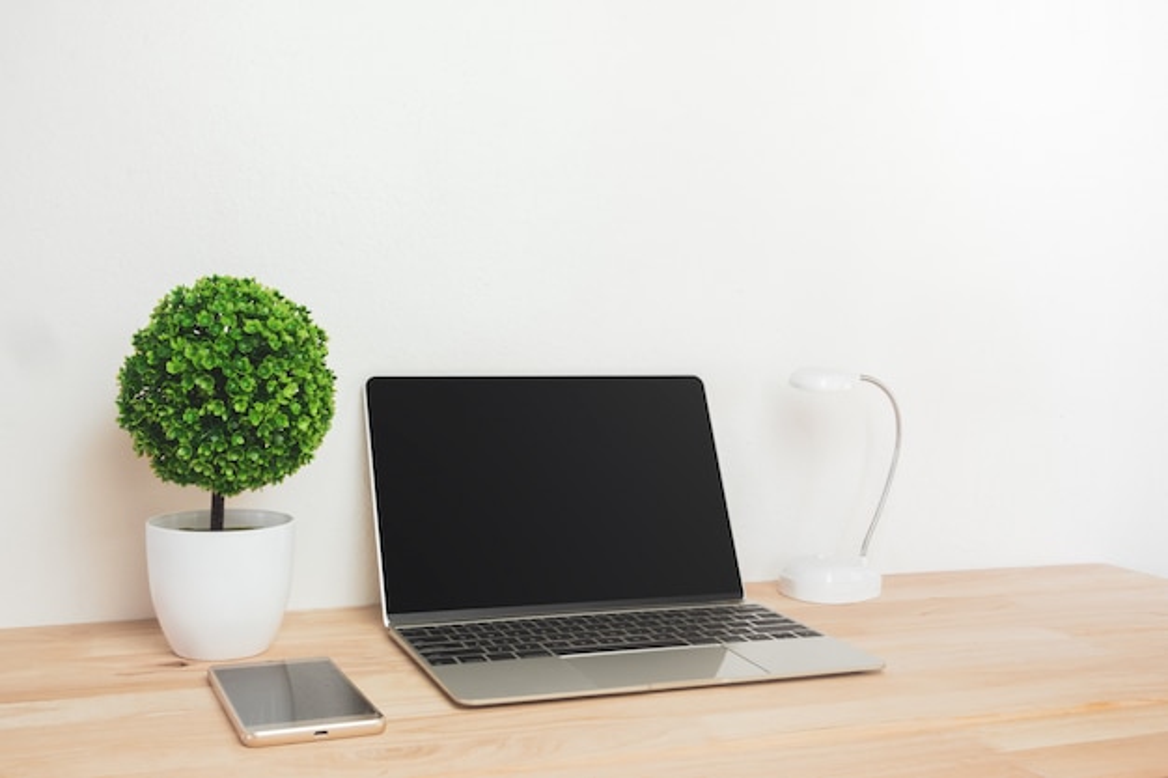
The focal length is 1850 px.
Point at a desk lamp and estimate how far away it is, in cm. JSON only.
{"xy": [840, 568], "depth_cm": 136.6}
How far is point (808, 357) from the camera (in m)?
1.444
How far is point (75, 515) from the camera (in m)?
1.235
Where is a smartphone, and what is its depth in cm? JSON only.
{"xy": [293, 702], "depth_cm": 106.1}
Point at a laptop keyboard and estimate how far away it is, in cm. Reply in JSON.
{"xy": [599, 633], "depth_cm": 122.1}
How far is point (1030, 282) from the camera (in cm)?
152.3
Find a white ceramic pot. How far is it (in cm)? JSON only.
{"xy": [221, 581], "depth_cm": 114.6}
